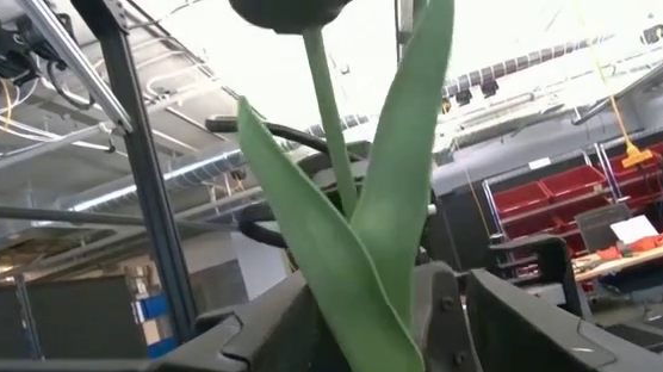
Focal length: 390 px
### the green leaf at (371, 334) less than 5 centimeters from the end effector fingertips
Yes.

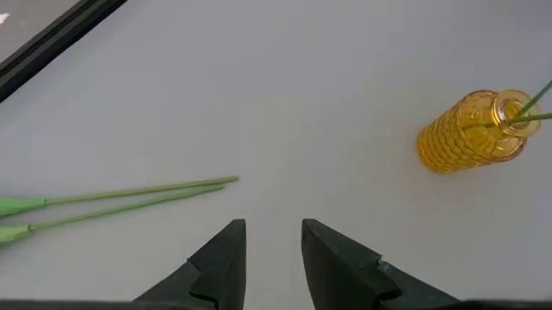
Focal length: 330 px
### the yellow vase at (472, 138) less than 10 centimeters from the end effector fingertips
No.

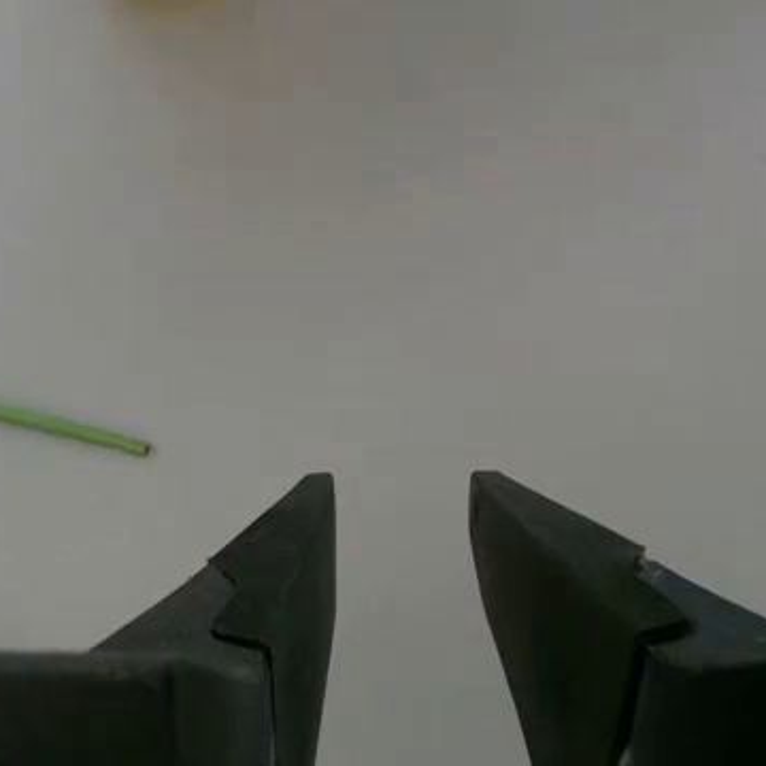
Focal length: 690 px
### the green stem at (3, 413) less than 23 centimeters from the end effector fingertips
Yes.

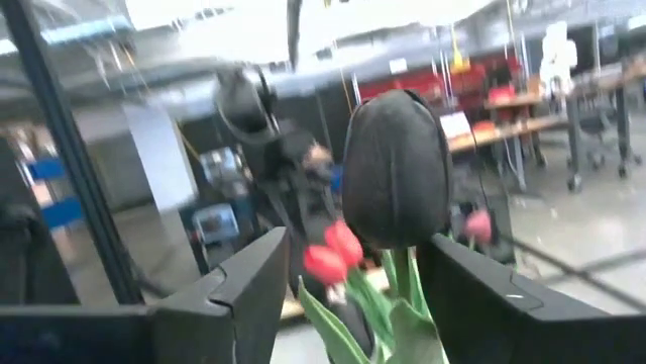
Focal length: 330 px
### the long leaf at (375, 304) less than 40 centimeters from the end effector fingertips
Yes.

